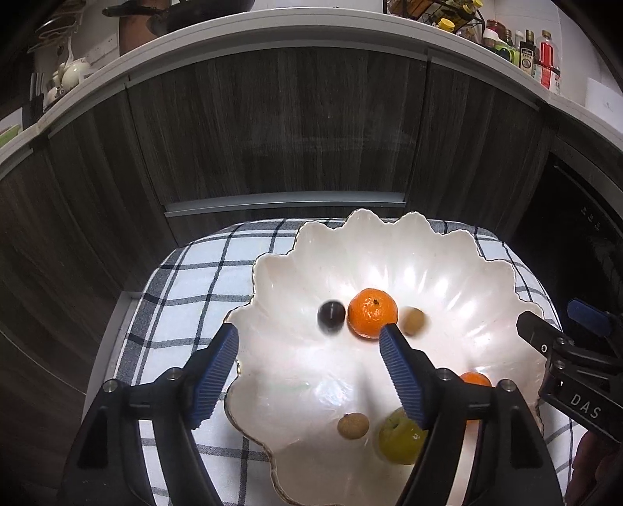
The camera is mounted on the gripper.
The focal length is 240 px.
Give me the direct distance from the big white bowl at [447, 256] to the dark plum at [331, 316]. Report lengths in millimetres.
My estimate is 147 millimetres.
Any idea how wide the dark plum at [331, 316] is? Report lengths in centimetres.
2.6 centimetres wide.
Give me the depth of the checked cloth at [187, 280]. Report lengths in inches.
Approximately 10.6 inches.
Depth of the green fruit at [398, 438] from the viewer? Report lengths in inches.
It's 4.7 inches away.
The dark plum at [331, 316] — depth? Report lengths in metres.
I'd estimate 0.213 metres.
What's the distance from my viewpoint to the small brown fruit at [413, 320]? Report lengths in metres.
I'd estimate 0.215 metres.
